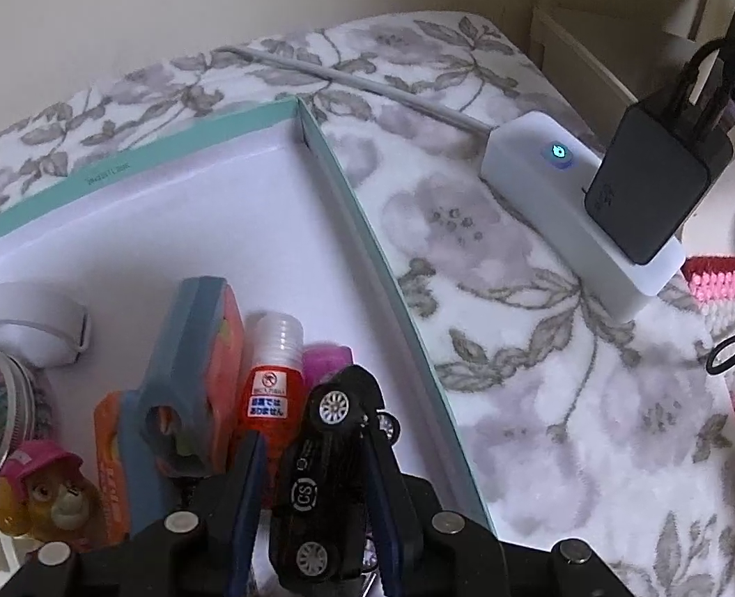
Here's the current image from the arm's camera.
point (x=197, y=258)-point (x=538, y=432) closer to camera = point (x=538, y=432)
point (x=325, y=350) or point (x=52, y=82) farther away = point (x=52, y=82)
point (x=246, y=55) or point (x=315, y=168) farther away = point (x=246, y=55)
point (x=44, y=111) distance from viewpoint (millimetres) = 281
